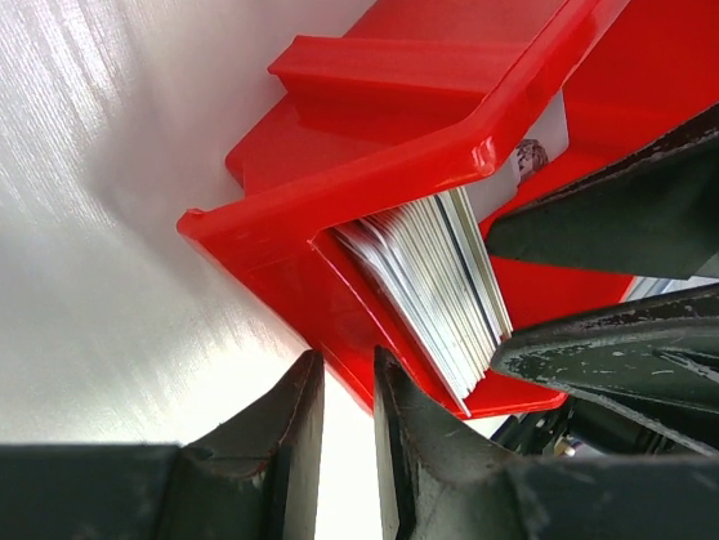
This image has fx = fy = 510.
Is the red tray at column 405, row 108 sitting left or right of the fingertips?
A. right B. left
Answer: A
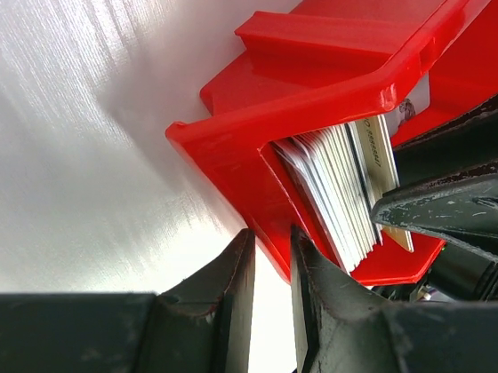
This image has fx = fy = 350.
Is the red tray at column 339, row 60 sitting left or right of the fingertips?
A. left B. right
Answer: B
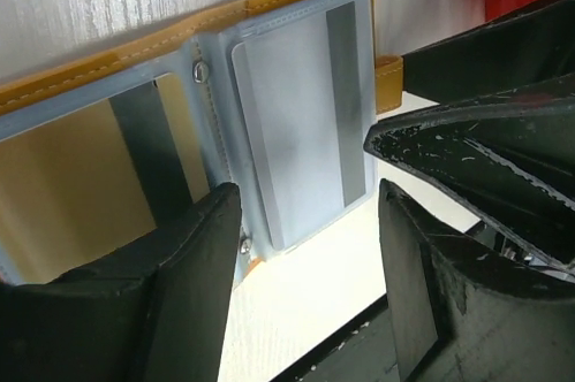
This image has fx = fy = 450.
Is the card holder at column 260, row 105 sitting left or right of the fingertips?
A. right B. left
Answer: B
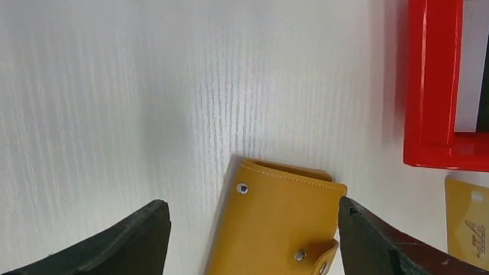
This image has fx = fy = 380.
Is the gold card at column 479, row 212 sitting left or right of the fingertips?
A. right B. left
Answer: A
